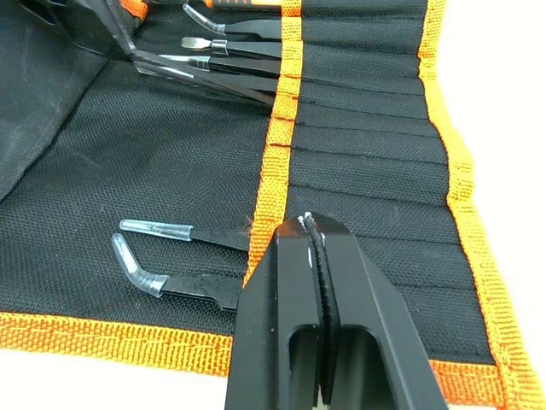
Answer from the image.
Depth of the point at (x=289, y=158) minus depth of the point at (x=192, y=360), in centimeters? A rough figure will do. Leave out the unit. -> 4
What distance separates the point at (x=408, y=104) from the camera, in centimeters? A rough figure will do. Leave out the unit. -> 14
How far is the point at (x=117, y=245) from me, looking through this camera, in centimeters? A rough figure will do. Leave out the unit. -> 11
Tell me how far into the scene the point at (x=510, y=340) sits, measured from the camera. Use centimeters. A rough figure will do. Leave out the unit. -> 9
